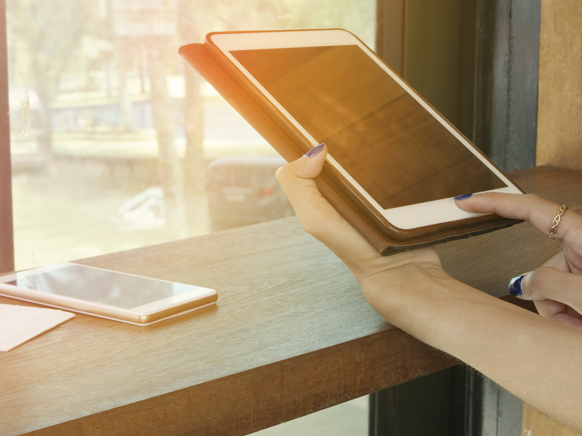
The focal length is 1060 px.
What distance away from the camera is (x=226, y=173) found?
4.95 ft

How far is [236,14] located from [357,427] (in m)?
0.68

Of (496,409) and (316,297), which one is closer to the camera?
(316,297)

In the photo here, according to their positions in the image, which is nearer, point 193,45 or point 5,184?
point 193,45

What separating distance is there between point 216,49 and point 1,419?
38cm

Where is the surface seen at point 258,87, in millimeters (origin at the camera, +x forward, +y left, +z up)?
(845, 25, 104)

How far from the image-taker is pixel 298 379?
700 mm

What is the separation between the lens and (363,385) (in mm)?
747

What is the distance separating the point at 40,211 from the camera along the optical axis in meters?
1.30

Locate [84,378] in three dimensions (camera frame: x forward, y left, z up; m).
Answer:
(0.65, 0.12, -0.10)

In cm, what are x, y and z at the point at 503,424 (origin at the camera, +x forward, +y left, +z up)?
(164, -33, -32)

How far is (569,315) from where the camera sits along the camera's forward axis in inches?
32.8

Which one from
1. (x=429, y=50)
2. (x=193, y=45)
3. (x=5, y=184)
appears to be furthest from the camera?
(x=429, y=50)

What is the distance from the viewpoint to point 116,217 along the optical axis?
4.58 ft

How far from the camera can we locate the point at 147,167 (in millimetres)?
1419

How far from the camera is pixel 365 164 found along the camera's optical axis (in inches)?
33.8

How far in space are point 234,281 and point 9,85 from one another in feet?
1.57

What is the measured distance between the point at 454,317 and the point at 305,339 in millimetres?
105

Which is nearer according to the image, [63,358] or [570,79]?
[63,358]

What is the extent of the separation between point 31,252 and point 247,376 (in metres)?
0.69

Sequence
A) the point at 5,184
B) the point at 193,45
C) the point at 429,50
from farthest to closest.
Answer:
the point at 429,50 → the point at 5,184 → the point at 193,45

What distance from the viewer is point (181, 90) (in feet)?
4.68

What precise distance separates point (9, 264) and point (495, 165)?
2.10 ft
